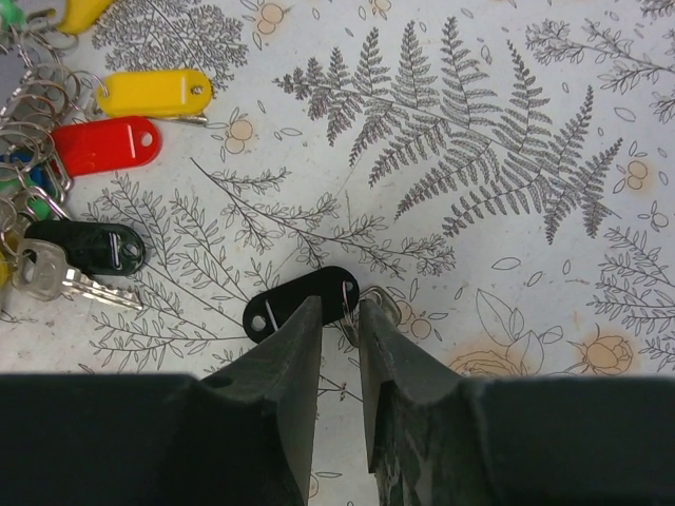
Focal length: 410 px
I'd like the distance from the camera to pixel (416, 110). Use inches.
7.2 in.
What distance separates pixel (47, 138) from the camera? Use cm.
That's 16.9 cm.
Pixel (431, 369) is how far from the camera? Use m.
Approximately 0.085 m.
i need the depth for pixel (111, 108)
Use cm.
17.5 cm from the camera.
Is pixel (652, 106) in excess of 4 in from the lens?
yep
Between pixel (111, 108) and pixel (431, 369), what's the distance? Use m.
Around 0.171 m.
